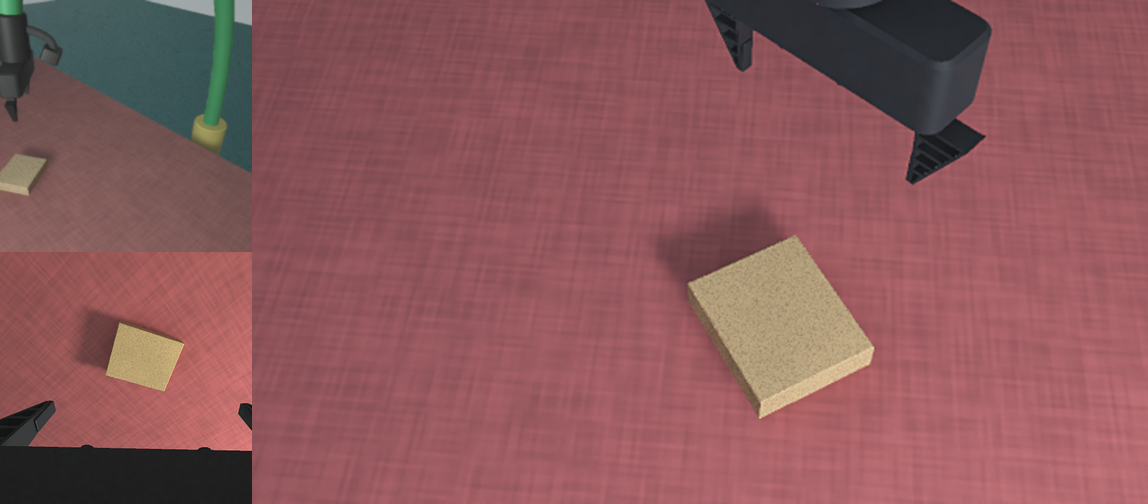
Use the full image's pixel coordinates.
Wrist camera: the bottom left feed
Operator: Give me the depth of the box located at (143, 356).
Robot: Approximately 0.252 m.
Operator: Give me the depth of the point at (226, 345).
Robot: Approximately 0.260 m.
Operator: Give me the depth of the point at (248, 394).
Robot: Approximately 0.292 m.
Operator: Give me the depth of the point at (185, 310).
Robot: Approximately 0.244 m.
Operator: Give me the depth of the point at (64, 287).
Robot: Approximately 0.243 m.
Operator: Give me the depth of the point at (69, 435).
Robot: Approximately 0.346 m.
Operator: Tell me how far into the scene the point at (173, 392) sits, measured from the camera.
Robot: Approximately 0.297 m.
